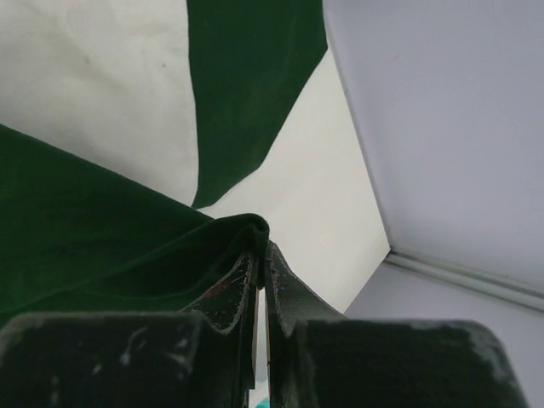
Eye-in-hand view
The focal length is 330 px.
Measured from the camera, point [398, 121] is 42.8 cm away.
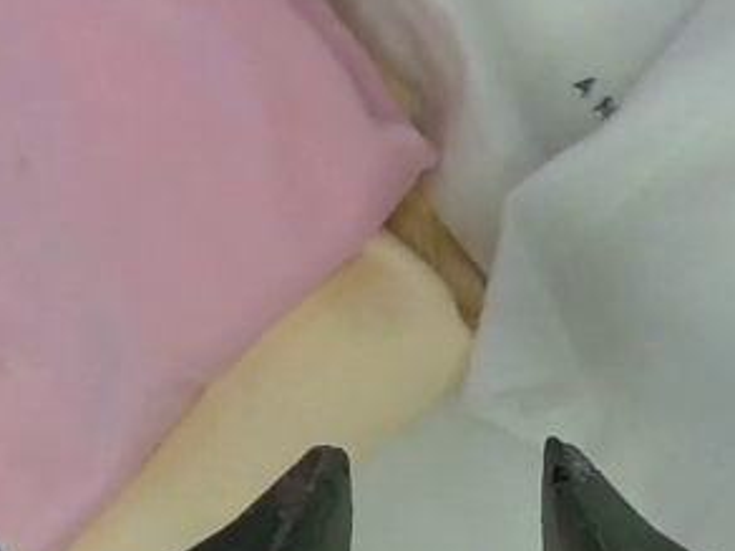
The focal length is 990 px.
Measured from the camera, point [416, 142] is 25.6 cm away.
